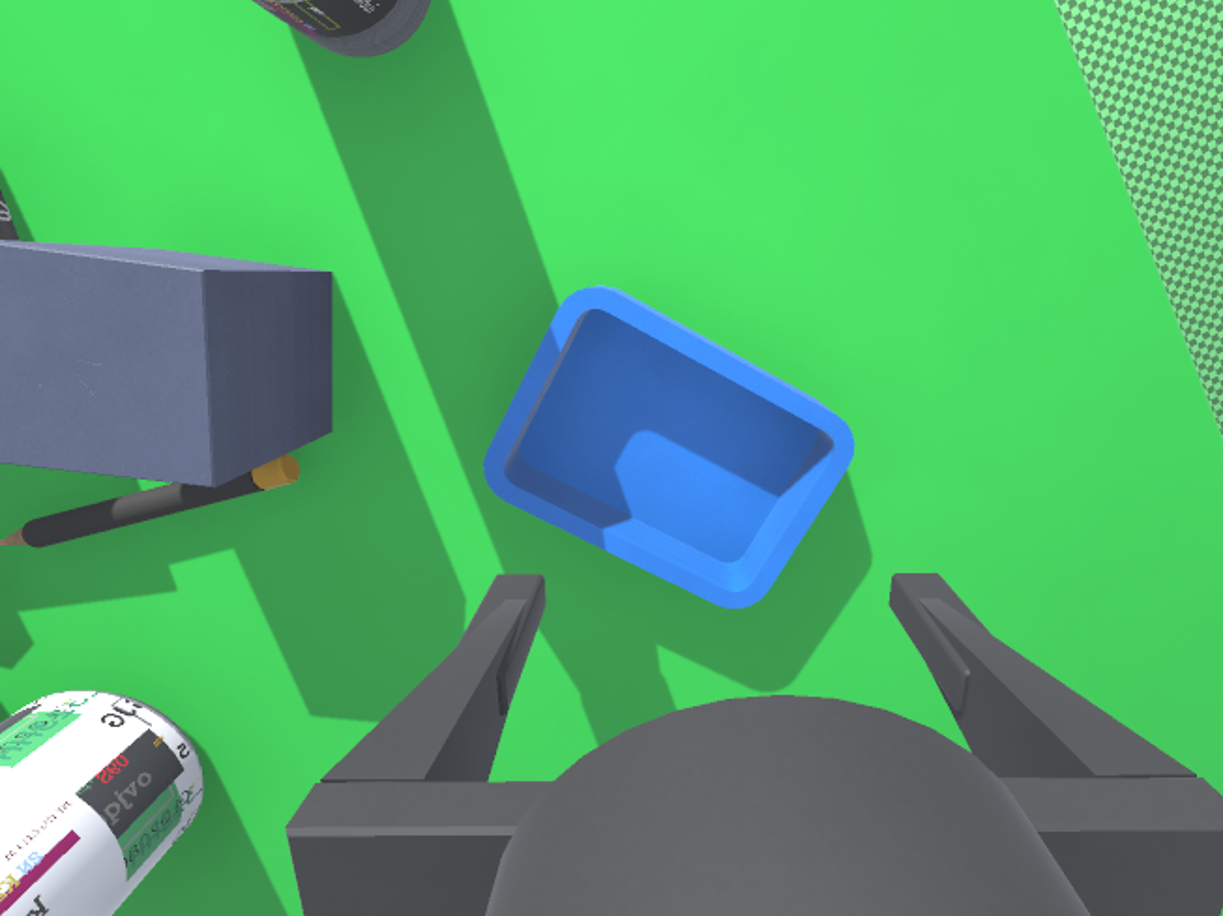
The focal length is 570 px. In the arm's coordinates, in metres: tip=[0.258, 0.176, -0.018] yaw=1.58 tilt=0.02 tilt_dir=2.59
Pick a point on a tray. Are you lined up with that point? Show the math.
Tray: pixel (665, 448)
Where the gripper would land: (695, 464)
Offset right in the image ≈ -0.010 m
Offset up in the image ≈ 0.006 m
Image right, in the arm's axes = (cos(yaw), sin(yaw)) = (cos(1.58), sin(1.58)) = (-0.009, 1.000)
Image up, in the arm's axes = (-sin(yaw), cos(yaw)) = (-1.000, -0.009)
Move = offset right · image right + offset up · image up = -0.010 · (-0.009, 1.000) + 0.006 · (-1.000, -0.009) = (-0.006, -0.010) m
Target = tip + move = (0.258, 0.176) + (-0.006, -0.010) = (0.252, 0.166) m
Distance to move = √((-0.006)² + (-0.010)²) = 0.012 m
Lined up (within 0.02 m)? 0.012 < 0.02, so yes
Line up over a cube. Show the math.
Cube: pixel (160, 362)
Where the gripper would land: (695, 464)
Offset right in the image ≈ -0.130 m
Offset up in the image ≈ 0.043 m
Image right, in the arm's axes = (cos(yaw), sin(yaw)) = (cos(1.58), sin(1.58)) = (-0.009, 1.000)
Image up, in the arm's axes = (-sin(yaw), cos(yaw)) = (-1.000, -0.009)
Move = offset right · image right + offset up · image up = -0.130 · (-0.009, 1.000) + 0.043 · (-1.000, -0.009) = (-0.042, -0.130) m
Target = tip + move = (0.258, 0.176) + (-0.042, -0.130) = (0.216, 0.046) m
Distance to move = √((-0.042)² + (-0.130)²) = 0.137 m
Lined up already (within 0.02 m)? 0.137 ≥ 0.02, so no
